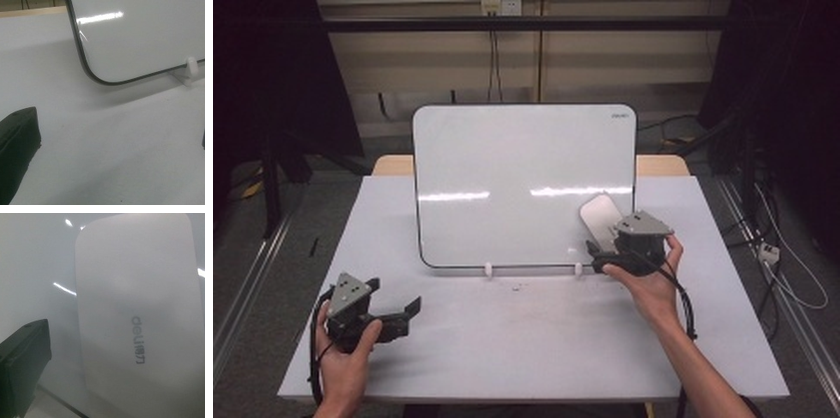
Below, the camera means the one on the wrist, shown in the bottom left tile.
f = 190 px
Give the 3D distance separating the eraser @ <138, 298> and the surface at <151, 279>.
1.3 centimetres
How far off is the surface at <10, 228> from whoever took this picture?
14.1 centimetres
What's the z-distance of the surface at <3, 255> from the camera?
14.3 centimetres
